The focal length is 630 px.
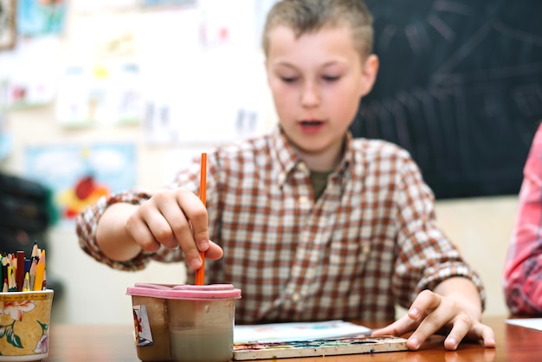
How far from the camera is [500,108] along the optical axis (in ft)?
5.81

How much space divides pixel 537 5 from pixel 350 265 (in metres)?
1.00

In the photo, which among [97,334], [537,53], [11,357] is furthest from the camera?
[537,53]

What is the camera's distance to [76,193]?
2102 mm

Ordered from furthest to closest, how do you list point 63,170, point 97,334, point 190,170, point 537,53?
1. point 63,170
2. point 537,53
3. point 190,170
4. point 97,334

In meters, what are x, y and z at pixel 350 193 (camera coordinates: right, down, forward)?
(0.17, 0.03, 1.31)

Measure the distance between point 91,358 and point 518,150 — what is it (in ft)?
4.69

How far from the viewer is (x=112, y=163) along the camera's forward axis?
2074 mm

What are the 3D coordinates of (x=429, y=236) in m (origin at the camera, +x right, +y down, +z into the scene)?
(0.30, 0.10, 1.18)

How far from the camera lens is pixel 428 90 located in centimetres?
183

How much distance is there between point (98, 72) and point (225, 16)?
1.55 ft

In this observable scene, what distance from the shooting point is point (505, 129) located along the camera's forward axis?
1.77 m

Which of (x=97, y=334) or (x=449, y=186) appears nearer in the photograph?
(x=97, y=334)

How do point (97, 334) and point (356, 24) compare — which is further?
point (356, 24)

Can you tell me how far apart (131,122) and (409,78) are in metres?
0.90

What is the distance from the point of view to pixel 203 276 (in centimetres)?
62

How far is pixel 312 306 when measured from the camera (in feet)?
4.11

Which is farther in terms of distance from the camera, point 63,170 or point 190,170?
point 63,170

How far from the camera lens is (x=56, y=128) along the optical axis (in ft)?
7.02

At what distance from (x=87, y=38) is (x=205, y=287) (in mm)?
1773

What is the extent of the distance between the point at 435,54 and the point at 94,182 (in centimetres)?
116

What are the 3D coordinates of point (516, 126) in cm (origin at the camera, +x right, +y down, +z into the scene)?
(69, -15, 176)

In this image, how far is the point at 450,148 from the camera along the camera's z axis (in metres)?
1.81
